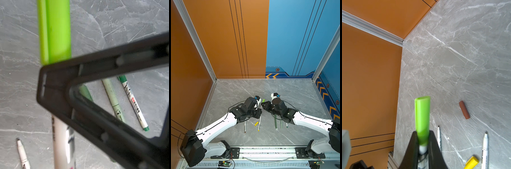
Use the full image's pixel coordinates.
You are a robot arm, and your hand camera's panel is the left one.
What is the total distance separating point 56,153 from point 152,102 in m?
0.330

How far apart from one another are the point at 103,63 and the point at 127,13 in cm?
37.7

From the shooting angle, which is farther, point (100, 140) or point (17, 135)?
point (17, 135)

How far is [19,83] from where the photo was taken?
0.793 ft

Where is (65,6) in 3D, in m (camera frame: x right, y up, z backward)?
(-0.008, 0.029, -0.069)

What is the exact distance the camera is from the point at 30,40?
0.887 ft

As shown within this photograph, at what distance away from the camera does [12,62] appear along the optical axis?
24.6cm

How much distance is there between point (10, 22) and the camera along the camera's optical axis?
0.264m

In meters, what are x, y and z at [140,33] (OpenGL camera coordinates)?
(0.125, 0.106, -0.401)

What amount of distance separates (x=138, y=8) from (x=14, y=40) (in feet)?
1.003

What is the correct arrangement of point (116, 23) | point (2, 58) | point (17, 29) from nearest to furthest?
1. point (2, 58)
2. point (17, 29)
3. point (116, 23)

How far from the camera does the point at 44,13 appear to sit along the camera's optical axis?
0.068m

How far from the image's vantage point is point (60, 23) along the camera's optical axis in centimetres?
6.8

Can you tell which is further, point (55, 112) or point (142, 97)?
point (142, 97)

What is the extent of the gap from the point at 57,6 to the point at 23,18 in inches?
9.43

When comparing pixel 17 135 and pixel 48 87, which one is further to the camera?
pixel 17 135

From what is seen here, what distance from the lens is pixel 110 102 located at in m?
0.309

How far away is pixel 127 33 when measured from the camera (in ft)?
1.247

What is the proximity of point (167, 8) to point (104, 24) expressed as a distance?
0.223m

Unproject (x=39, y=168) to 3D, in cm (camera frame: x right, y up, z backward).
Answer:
(-6.7, -11.6, -21.9)

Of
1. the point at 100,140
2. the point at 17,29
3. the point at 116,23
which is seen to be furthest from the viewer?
the point at 116,23

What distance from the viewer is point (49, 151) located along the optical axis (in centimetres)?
23.3
